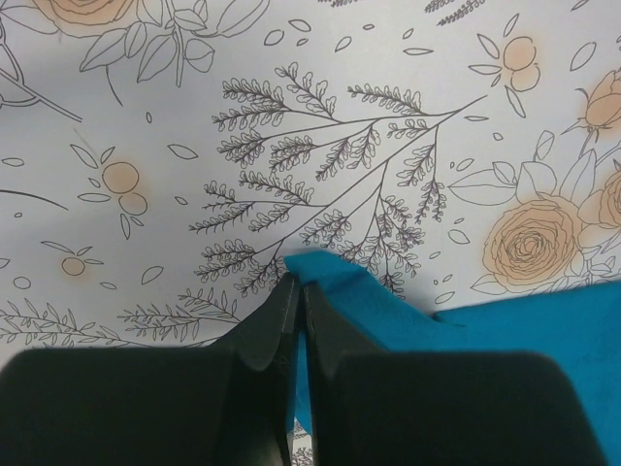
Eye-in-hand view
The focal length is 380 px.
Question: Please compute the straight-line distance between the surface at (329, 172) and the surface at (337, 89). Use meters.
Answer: about 0.027 meters

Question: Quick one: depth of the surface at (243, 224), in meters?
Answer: about 0.141 meters

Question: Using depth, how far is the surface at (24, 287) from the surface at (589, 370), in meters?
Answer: about 0.249 meters

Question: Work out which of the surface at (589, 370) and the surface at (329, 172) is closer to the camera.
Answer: the surface at (329, 172)

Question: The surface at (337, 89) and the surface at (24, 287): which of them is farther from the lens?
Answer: the surface at (24, 287)

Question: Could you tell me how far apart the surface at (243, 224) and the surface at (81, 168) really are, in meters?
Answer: about 0.058 meters

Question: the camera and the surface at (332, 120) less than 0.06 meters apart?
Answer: nope

